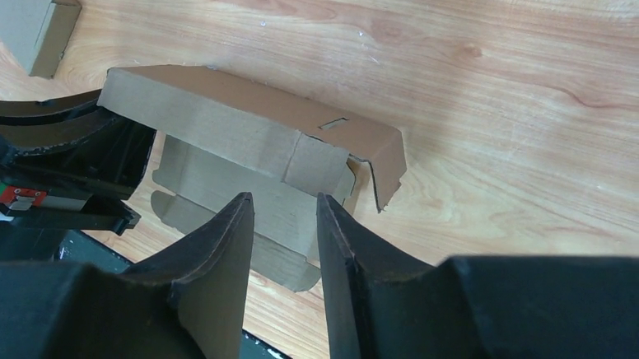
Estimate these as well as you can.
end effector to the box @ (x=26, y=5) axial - 22 cm
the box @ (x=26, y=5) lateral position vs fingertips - 22 cm left
